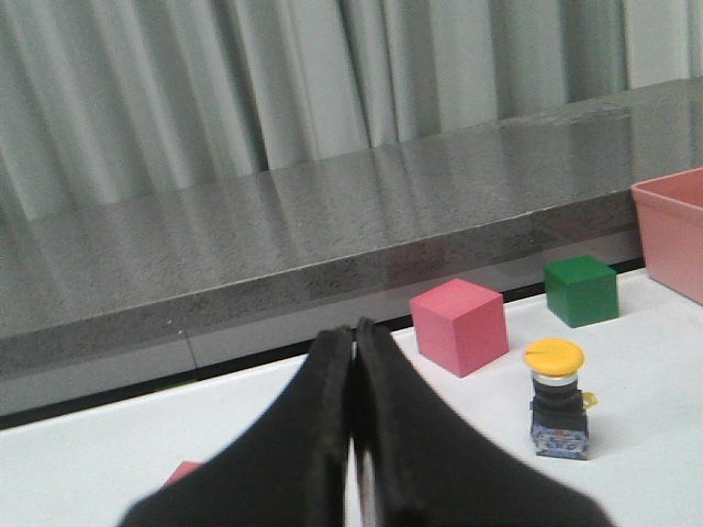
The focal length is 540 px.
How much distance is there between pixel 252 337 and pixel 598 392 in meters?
0.324

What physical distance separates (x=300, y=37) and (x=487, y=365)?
0.802 metres

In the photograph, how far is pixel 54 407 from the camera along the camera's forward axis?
54.8 cm

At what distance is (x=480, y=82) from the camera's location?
1.162m

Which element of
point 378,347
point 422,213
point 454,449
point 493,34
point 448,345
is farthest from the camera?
point 493,34

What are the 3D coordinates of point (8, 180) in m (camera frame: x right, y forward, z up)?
(-0.677, 1.069, 0.115)

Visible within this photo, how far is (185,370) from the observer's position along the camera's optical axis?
560 millimetres

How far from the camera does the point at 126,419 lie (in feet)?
1.691

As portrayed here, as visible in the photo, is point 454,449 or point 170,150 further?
point 170,150

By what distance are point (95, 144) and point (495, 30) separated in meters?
0.851

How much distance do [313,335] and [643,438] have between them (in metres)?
0.312

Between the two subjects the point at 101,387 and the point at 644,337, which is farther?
the point at 101,387

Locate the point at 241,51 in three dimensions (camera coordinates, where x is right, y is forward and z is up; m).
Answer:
(-0.221, 1.075, 0.374)

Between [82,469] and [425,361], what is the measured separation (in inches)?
12.24

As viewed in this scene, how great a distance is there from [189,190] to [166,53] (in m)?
0.268

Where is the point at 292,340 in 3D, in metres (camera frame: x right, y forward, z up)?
(-0.063, 0.567, -0.107)

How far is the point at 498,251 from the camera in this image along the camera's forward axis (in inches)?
22.24

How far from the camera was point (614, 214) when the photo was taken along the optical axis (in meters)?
0.573

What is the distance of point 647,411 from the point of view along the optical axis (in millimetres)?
397

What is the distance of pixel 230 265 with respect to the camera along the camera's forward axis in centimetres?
58.1

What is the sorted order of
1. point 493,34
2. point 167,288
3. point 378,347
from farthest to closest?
point 493,34, point 167,288, point 378,347

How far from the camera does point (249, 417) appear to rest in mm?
482

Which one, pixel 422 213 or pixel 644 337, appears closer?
pixel 644 337
